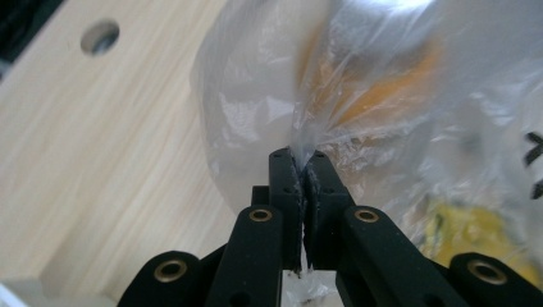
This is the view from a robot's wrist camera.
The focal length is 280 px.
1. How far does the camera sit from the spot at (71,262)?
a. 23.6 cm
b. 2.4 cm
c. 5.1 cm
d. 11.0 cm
a. 23.6 cm
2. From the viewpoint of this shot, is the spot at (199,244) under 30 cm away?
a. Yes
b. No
a. Yes
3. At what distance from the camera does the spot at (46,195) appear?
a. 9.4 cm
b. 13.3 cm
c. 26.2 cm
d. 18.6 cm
c. 26.2 cm
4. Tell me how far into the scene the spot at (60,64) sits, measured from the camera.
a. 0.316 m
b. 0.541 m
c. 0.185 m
a. 0.316 m
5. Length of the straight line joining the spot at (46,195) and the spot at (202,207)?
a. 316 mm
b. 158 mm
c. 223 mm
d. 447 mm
b. 158 mm
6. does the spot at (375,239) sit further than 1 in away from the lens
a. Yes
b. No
a. Yes
